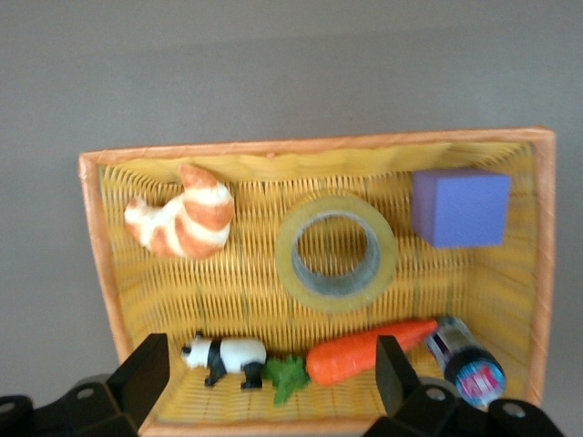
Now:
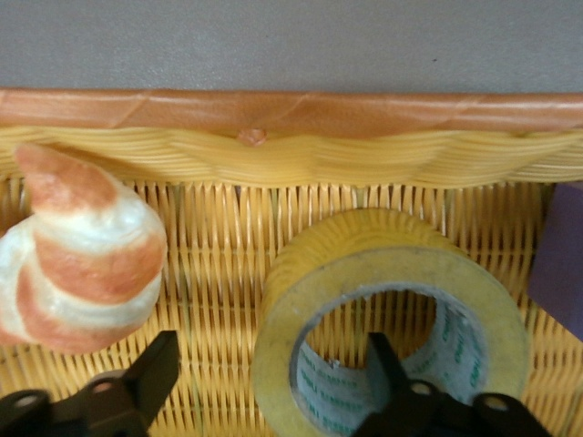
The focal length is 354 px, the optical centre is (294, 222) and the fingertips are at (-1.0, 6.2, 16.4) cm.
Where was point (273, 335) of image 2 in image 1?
[283, 238]
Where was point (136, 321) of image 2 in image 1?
[220, 243]
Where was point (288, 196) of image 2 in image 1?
[287, 185]
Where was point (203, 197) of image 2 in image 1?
[248, 188]
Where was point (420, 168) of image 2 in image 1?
[343, 167]
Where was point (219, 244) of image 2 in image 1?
[255, 211]
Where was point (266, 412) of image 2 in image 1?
[282, 279]
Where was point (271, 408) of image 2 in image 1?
[284, 276]
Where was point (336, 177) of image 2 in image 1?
[309, 174]
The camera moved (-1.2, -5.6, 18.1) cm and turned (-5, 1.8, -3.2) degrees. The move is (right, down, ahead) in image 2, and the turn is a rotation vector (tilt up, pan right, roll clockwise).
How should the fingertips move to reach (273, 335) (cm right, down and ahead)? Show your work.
Same point in image 1: (283, 238)
Lens distortion: small
Corrected for the turn = (283, 238) rotated by (5, -1.8, 3.2) degrees = (272, 206)
Shift in y = 206 - 335 = -129 px
Pixels from centre = 206 - 222 = -16 px
Depth = (focal length * move down - pixels from centre * move ahead) / shift = (354 * (-5.6) - (-16) * 18.1) / (-129) = (-1982.4 - (-289.6)) / (-129) = -1692.8 / (-129) = 13.1 cm
Right of the camera = (x - centre x) * depth / focal length = (273 - 294) * 13.1 / 354 = -0.8 cm
Down from the camera = (y - centre y) * depth / focal length = (335 - 222) * 13.1 / 354 = 4.2 cm
From the fingertips = (right, down, depth) - fingertips = (-0.8, 4.2, 13.1) - (-1.0, 6.2, 16.4) = (0.2, -2.0, -3.3) cm
If I closed now, would that point be between the fingertips? no
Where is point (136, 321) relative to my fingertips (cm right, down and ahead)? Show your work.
Same point in image 1: (220, 243)
Lens distortion: small
Corrected for the turn = (220, 243) rotated by (5, -1.8, 3.2) degrees = (208, 208)
Shift in y = 208 - 321 = -113 px
Pixels from centre = 208 - 222 = -14 px
Depth = (focal length * move down - pixels from centre * move ahead) / shift = (354 * (-5.6) - (-14) * 18.1) / (-113) = (-1982.4 - (-253.4)) / (-113) = -1729 / (-113) = 15.3 cm
Right of the camera = (x - centre x) * depth / focal length = (136 - 294) * 15.3 / 354 = -6.8 cm
Down from the camera = (y - centre y) * depth / focal length = (321 - 222) * 15.3 / 354 = 4.3 cm
From the fingertips = (right, down, depth) - fingertips = (-6.8, 4.3, 15.3) - (-1.0, 6.2, 16.4) = (-5.8, -1.9, -1.1) cm
If I closed now, would that point be between the fingertips? no
